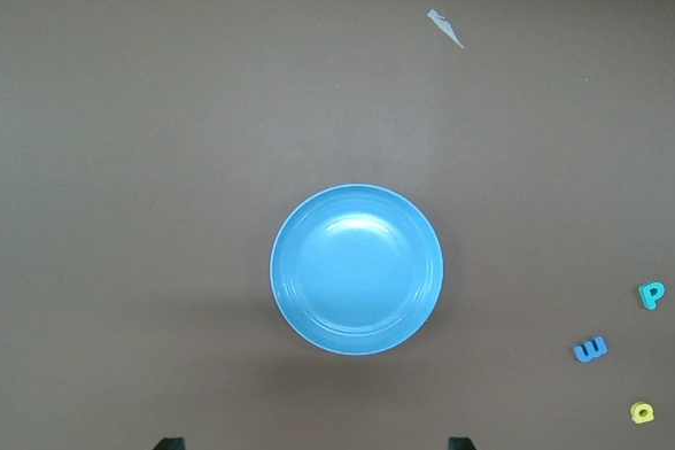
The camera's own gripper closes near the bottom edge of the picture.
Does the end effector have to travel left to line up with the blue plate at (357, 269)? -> No
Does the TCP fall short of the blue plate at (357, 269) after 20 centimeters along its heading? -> Yes
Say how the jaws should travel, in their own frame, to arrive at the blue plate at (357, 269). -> Right by 2.4 centimeters, up by 4.2 centimeters and forward by 36.7 centimeters
